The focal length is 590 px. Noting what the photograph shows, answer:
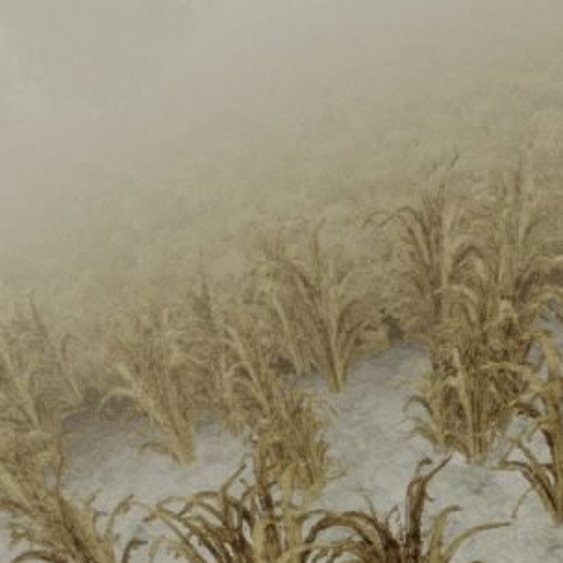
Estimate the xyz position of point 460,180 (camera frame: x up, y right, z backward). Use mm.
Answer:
(1368, 2549, -9324)

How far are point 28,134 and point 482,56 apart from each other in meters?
27.2

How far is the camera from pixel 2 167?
25895 millimetres

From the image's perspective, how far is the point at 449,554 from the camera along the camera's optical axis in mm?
3014

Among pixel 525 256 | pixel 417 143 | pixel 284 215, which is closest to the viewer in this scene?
pixel 525 256

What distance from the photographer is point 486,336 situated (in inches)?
190

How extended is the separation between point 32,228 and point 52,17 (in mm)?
15427

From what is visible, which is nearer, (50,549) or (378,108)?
(50,549)

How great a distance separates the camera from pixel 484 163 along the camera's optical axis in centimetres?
969

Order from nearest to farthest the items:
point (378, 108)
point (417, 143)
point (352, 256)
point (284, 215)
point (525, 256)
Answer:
point (525, 256) < point (352, 256) < point (284, 215) < point (417, 143) < point (378, 108)

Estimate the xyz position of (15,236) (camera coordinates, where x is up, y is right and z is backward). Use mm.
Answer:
(1015, -6350, -13874)

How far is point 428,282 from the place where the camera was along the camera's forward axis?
5.89 meters

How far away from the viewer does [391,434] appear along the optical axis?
5.47 metres

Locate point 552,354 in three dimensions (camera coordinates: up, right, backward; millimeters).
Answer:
(-458, 1559, -3598)

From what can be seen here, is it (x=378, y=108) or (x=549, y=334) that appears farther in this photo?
(x=378, y=108)

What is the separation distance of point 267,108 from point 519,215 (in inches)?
565

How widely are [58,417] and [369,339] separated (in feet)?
10.9

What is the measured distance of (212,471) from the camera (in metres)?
5.54

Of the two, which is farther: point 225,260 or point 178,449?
point 225,260

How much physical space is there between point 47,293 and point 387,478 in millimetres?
6968

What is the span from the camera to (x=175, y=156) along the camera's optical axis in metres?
17.1
